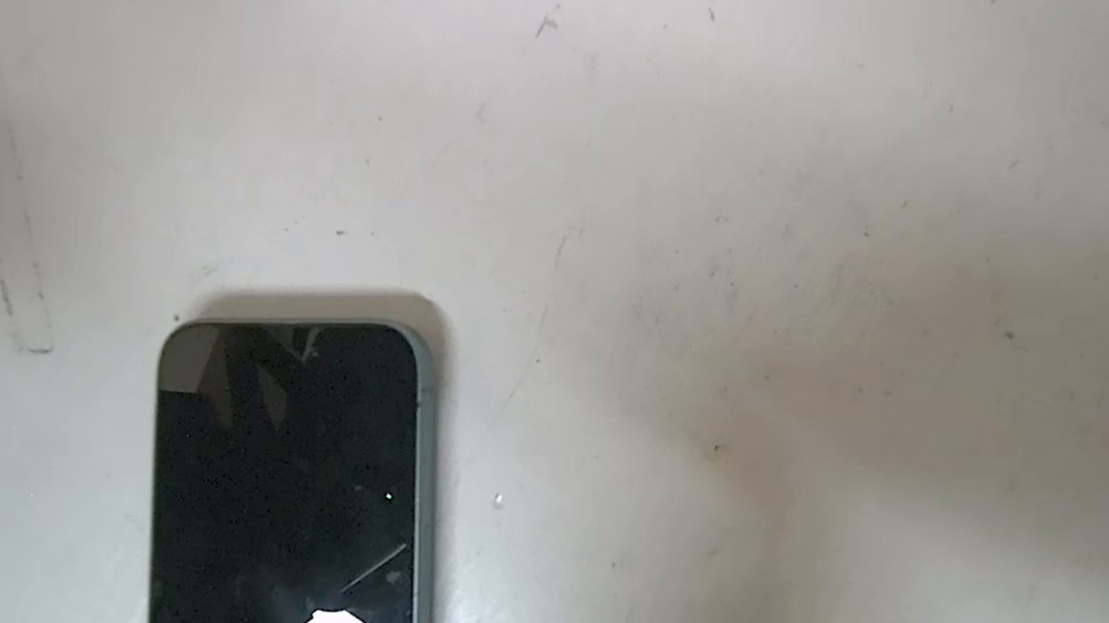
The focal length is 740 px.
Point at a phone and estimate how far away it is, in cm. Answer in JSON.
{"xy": [295, 408], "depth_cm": 18.7}
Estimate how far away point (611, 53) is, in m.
0.187
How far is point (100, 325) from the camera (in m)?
0.200
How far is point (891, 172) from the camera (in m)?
0.175
